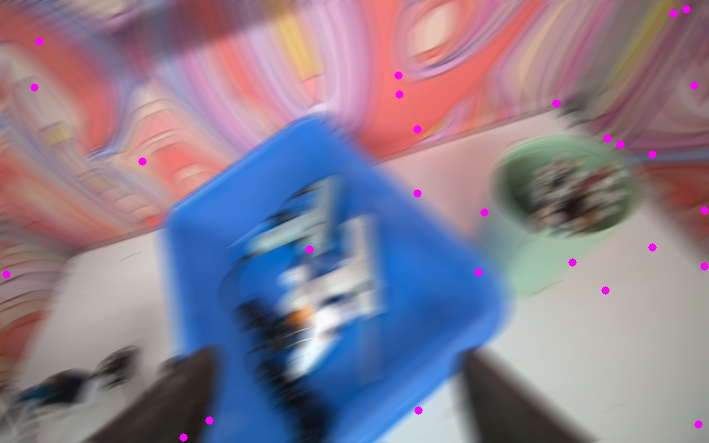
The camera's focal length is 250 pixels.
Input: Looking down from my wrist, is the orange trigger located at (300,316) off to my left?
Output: Yep
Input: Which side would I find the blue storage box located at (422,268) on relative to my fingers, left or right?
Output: Right
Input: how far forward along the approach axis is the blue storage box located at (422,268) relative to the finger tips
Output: 21.5 cm
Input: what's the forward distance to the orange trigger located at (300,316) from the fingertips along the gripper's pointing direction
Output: 19.5 cm
